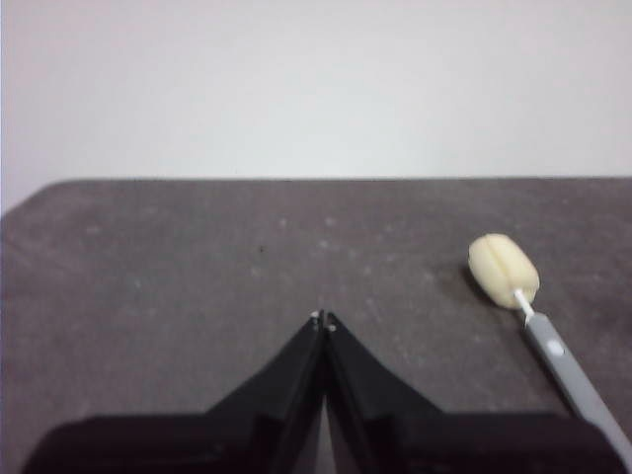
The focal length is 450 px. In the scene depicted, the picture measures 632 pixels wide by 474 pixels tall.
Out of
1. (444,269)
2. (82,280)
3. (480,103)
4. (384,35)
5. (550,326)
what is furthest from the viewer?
(480,103)

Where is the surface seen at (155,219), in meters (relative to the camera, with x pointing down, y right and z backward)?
(-0.024, -0.221, -0.592)

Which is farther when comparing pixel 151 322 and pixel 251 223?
pixel 251 223

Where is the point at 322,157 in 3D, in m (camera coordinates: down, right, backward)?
(-0.136, -0.002, -0.759)

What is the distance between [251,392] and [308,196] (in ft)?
2.024

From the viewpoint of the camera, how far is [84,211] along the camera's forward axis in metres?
0.607

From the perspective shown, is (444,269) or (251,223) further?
(251,223)

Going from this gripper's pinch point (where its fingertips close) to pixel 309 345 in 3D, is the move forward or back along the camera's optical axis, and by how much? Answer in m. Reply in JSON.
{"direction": "back", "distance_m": 0.025}

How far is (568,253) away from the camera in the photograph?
550mm

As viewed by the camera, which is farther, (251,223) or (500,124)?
(500,124)

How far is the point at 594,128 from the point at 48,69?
0.890 metres

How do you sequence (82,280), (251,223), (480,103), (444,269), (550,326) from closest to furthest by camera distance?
(550,326) → (82,280) → (444,269) → (251,223) → (480,103)

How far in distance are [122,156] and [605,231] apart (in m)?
0.724

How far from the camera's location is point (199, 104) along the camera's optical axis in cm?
70.2

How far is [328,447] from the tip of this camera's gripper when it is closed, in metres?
0.182

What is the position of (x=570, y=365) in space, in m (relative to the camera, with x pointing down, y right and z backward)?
(0.095, 0.183, -0.334)

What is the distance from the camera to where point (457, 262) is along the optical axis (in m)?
0.517

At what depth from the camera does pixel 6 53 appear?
64.5 centimetres

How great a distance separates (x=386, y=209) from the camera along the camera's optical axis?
0.657 m

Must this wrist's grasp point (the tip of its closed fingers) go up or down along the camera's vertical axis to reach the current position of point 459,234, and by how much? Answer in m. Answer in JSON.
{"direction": "up", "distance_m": 0.031}

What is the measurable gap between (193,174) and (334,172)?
9.33 inches

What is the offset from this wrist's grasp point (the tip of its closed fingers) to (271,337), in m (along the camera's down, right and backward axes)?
(0.058, -0.044, -0.247)

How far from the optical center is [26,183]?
2.373 feet

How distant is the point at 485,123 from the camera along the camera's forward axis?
0.765 metres

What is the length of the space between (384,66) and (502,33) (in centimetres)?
19.0

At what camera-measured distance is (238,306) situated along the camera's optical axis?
41.8 centimetres

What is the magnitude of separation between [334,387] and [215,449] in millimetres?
53
